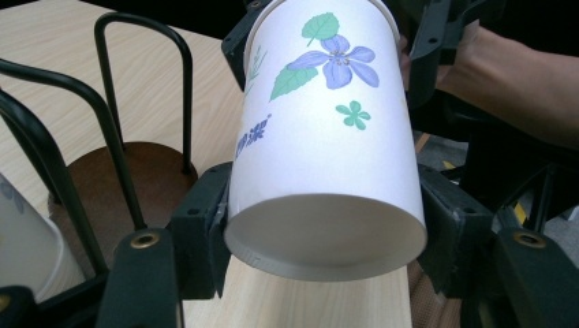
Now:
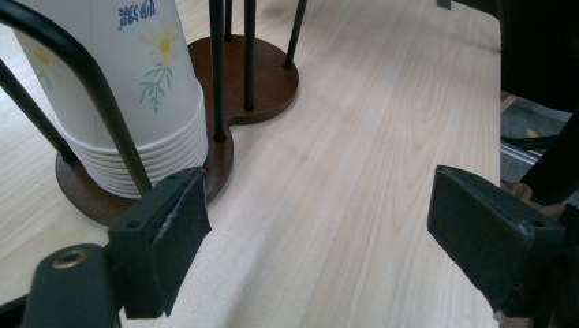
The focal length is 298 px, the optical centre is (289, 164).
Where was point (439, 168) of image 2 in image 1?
on the gripper
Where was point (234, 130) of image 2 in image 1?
hidden
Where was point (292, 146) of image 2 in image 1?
hidden
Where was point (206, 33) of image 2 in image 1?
[99, 141]
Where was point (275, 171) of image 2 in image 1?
hidden
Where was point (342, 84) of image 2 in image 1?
hidden
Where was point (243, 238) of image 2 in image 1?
out of view
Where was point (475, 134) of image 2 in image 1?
hidden
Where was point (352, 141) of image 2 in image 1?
hidden
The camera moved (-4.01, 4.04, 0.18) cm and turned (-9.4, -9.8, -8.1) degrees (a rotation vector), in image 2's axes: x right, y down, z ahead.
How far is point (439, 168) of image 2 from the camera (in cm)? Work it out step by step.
Same point in image 1: it moves with the camera, so can't triangulate
Estimated depth ≈ 9.2 cm
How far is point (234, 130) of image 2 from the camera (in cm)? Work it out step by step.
Same point in image 1: hidden, so can't triangulate
Estimated depth ≈ 22.9 cm
